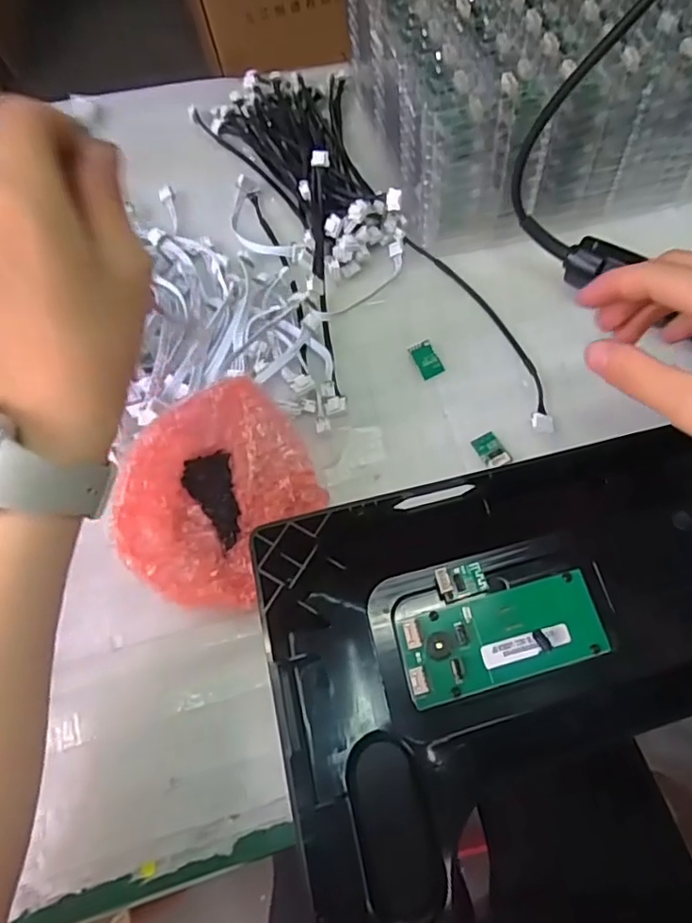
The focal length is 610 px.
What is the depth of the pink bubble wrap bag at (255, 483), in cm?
33.8
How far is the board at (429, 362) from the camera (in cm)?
42.3
